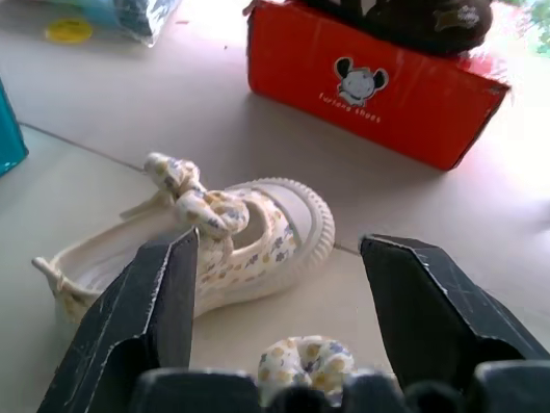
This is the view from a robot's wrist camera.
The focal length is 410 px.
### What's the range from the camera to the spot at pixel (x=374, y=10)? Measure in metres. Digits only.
0.318

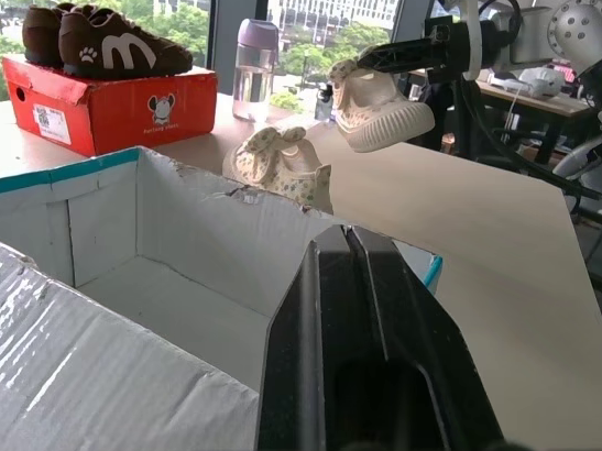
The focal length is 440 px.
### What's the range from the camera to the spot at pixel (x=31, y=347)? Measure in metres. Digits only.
0.157

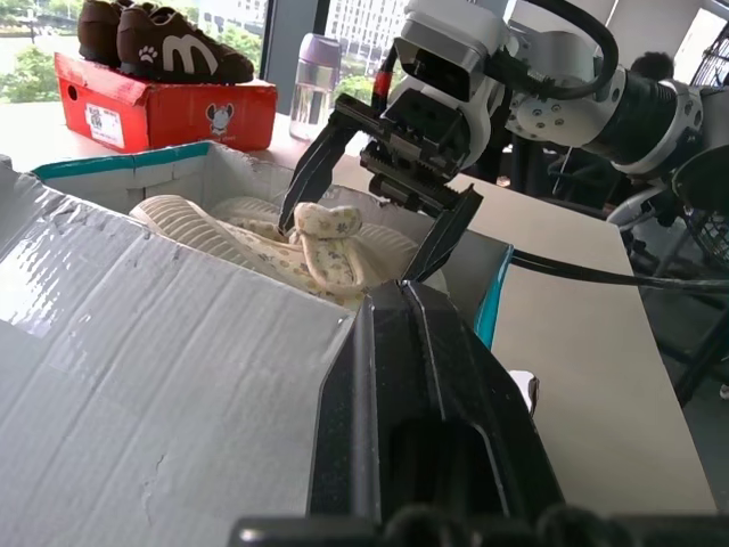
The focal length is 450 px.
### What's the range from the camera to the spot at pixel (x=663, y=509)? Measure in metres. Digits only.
0.260

